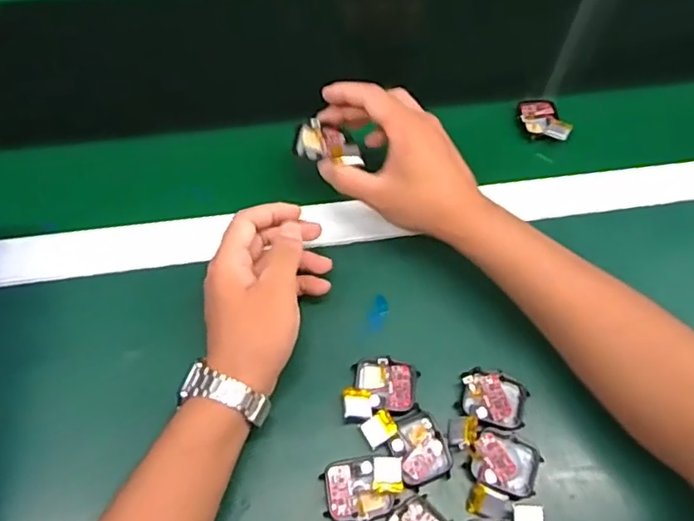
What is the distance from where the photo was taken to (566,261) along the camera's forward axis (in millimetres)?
388

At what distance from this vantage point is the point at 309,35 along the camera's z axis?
0.988m

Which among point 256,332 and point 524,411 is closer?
point 256,332

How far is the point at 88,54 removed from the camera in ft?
3.649

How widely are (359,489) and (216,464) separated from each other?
9.8cm

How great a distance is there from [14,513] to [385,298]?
0.297 meters

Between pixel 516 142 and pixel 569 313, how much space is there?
226mm

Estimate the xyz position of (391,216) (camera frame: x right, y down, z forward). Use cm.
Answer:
(3.3, -3.2, 42.3)

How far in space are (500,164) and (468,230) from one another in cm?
17.3

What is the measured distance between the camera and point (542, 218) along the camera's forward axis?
502 mm

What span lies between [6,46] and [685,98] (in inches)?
44.29

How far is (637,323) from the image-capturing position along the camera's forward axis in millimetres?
358

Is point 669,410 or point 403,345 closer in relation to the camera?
point 669,410

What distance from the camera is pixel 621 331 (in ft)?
1.183

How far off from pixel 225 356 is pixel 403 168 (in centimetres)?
17.4

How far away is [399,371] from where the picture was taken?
1.368ft

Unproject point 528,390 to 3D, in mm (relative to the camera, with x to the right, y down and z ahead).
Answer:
(132, 94, 417)

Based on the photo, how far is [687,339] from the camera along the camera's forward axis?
0.348 metres

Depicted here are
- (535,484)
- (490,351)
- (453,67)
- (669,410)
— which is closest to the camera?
(669,410)

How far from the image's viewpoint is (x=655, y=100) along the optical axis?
0.629 meters

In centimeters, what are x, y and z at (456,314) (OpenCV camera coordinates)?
(8.4, 4.1, 44.3)

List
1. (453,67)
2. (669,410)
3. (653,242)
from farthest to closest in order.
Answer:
(453,67)
(653,242)
(669,410)

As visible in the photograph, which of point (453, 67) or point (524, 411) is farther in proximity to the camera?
point (453, 67)
